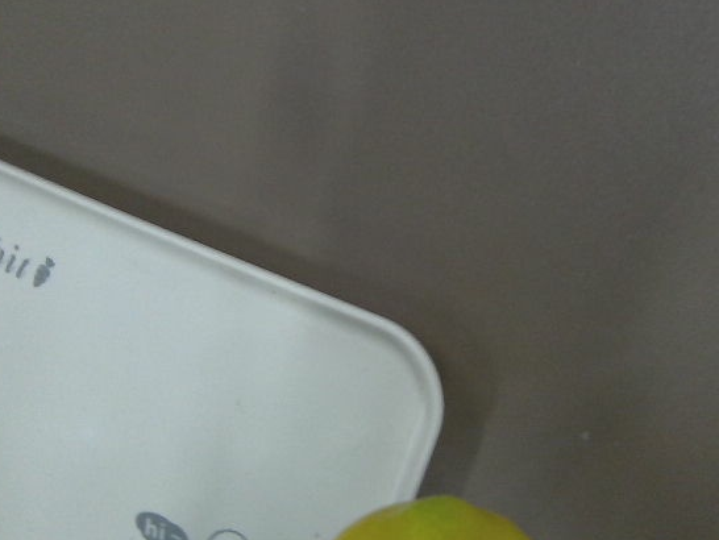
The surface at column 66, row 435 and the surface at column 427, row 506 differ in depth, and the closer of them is the surface at column 427, row 506.
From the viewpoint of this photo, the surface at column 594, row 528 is 9.1 inches away.
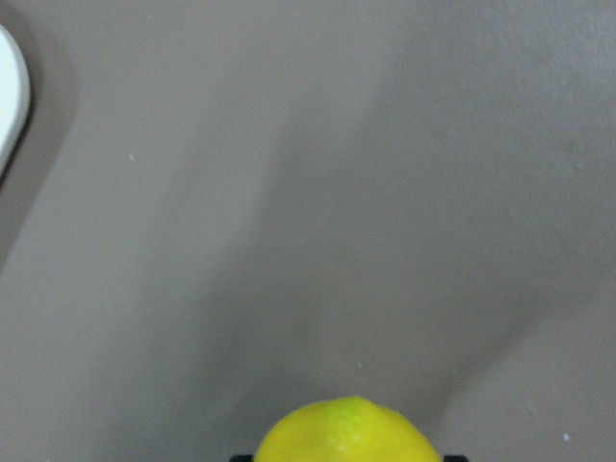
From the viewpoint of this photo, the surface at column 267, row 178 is 7.7 inches away.
